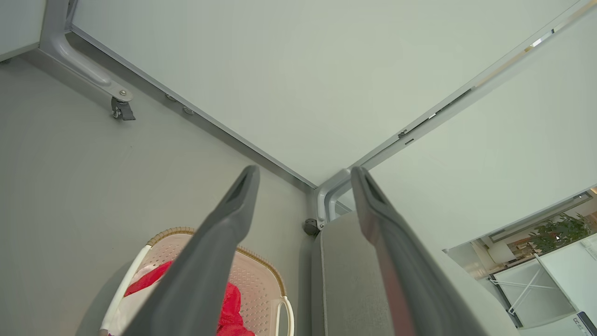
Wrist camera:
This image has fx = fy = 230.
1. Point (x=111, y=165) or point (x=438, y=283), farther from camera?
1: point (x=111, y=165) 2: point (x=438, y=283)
1
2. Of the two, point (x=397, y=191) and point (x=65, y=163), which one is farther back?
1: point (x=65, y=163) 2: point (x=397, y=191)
2
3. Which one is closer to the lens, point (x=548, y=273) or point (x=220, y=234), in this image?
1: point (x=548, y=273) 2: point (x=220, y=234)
2
